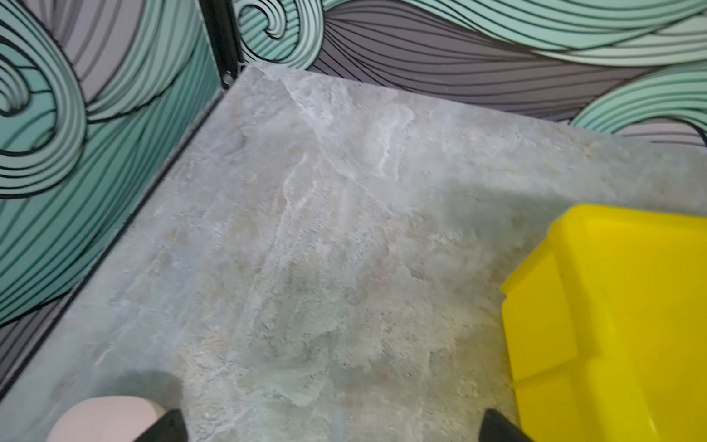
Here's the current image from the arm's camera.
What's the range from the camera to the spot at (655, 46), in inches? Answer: 13.4 in
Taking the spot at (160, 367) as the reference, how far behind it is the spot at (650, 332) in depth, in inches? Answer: 1.5 in
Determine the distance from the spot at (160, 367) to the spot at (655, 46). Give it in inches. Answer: 20.6 in
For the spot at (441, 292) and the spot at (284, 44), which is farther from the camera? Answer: The spot at (284, 44)
